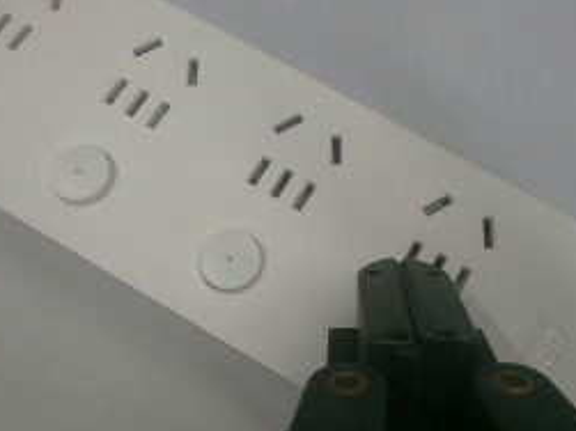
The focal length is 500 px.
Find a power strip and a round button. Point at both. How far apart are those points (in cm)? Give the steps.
Power strip: pixel (207, 173), depth ≈ 12.0 cm
Round button: pixel (230, 255), depth ≈ 11.5 cm
Gap in the image plane ≈ 2.1 cm
Depth gap = 12.0 - 11.5 = 0.5 cm
Total distance = √(gap in the image plane² + depth gap²) = √(2.1² + 0.5²) = 2.2 cm
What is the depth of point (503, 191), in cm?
12.1
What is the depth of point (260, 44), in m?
0.16
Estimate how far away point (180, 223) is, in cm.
11.7
